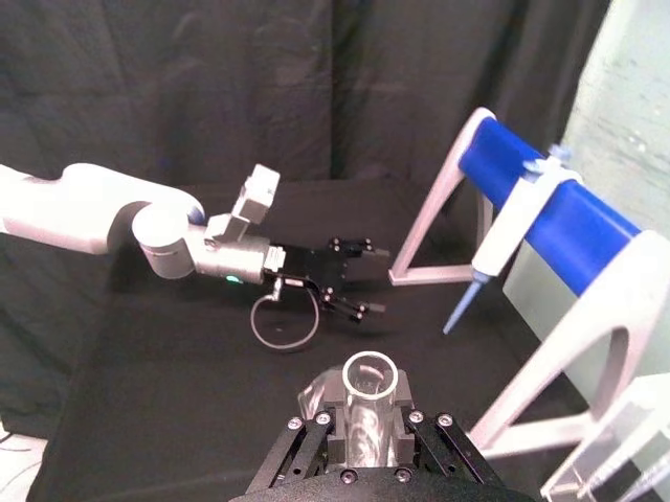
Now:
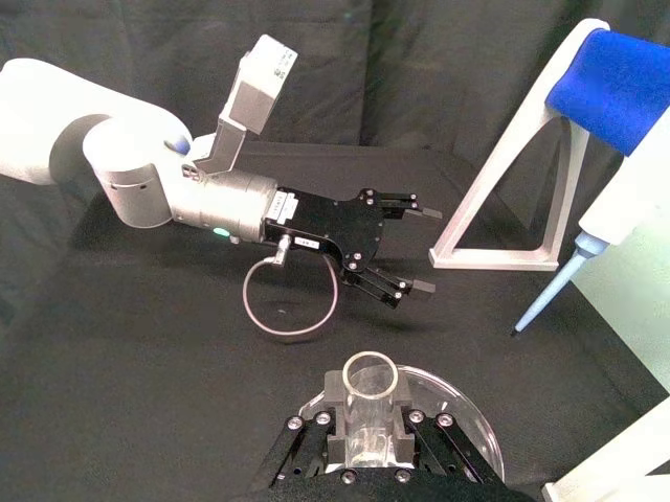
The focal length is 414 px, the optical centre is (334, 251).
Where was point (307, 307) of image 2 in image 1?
[297, 325]
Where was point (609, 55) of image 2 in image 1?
[491, 140]
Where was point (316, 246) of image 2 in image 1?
[301, 284]
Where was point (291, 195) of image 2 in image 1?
[280, 248]
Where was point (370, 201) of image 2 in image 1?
[336, 248]
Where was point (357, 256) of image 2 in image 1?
[330, 290]
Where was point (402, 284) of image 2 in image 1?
[362, 308]
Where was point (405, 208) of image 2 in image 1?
[362, 250]
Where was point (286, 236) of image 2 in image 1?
[279, 279]
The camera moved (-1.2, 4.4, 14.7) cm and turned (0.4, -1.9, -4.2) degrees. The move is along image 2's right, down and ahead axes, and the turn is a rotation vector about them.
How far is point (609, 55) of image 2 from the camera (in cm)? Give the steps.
Match in image 1: (491, 140)
Lens distortion: small
Without the rotation = (491, 140) rotated by (-0.4, 1.9, 4.2) degrees = (514, 154)
Shift in y = 154 - 55 = 99 px
Pixels from centre = 154 - 251 = -97 px
Depth = (focal length · move down - pixels from centre · move ahead) / shift = (414 · 4.4 - (-97) · 14.7) / 99 = (1821.6 - (-1425.9)) / 99 = 3247.5 / 99 = 32.8 cm
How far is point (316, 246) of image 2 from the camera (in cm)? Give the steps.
Match in image 1: (301, 284)
Lens distortion: small
Without the rotation = (301, 284) rotated by (-0.4, 1.9, 4.2) degrees = (312, 285)
Shift in y = 285 - 246 = 39 px
Pixels from centre = 285 - 251 = 34 px
Depth = (focal length · move down - pixels from centre · move ahead) / shift = (414 · 4.4 - 34 · 14.7) / 39 = (1821.6 - 499.8) / 39 = 1321.8 / 39 = 33.9 cm
